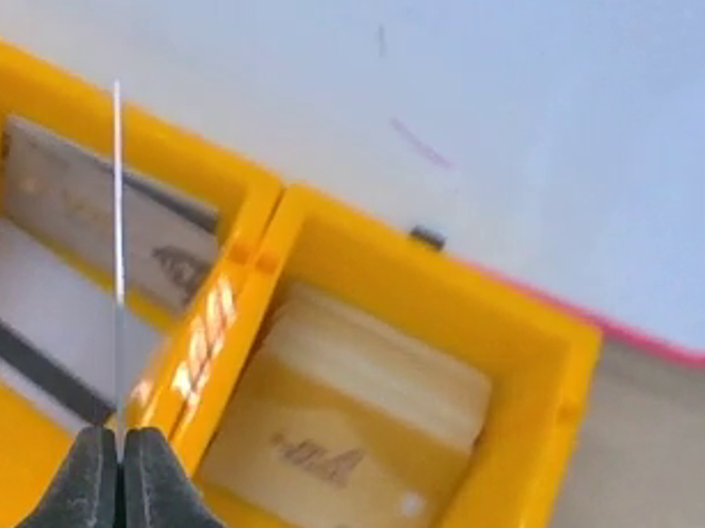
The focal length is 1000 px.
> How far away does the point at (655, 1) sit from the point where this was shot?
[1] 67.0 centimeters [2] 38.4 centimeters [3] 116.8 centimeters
[2] 38.4 centimeters
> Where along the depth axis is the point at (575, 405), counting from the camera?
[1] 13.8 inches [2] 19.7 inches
[1] 13.8 inches
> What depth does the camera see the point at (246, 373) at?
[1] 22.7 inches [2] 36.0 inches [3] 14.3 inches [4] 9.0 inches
[3] 14.3 inches
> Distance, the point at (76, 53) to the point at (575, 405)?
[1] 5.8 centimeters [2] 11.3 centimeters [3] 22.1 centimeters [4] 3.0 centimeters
[3] 22.1 centimeters
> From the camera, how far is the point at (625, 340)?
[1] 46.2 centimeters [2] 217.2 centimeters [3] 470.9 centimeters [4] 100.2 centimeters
[1] 46.2 centimeters
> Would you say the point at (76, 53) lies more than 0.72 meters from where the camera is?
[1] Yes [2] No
[2] No
